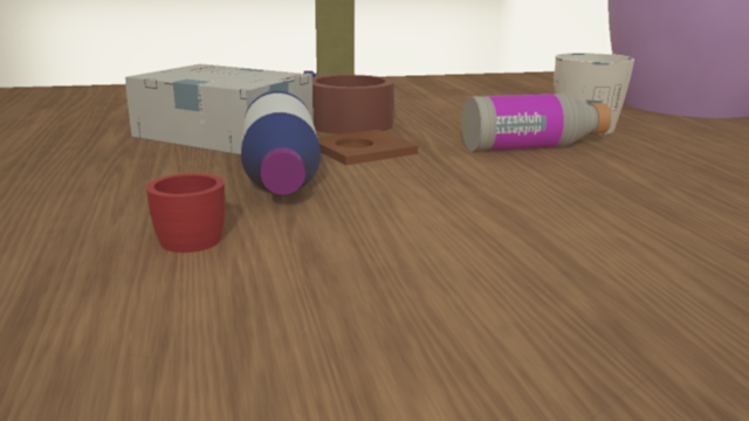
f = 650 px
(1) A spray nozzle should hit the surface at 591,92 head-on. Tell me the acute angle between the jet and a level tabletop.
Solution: 7°
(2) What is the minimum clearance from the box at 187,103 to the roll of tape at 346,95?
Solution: 0.6 centimeters
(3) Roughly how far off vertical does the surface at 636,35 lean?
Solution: 12°
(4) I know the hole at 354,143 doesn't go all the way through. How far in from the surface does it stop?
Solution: 0.5 centimeters
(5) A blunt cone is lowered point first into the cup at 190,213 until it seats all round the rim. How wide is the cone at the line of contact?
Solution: 3.7 centimeters
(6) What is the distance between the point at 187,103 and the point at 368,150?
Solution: 17.7 centimeters
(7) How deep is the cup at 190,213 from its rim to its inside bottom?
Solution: 3.4 centimeters
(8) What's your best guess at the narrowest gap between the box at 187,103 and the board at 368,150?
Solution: 2.9 centimeters
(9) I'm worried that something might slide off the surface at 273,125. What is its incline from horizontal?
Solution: 31°
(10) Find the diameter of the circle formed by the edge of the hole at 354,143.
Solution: 3.6 centimeters
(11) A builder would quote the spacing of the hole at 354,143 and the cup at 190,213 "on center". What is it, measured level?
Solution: 23.7 centimeters
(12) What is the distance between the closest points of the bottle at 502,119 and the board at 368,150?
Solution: 5.2 centimeters
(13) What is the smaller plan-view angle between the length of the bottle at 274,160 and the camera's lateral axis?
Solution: 81°
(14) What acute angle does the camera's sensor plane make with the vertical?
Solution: 20°
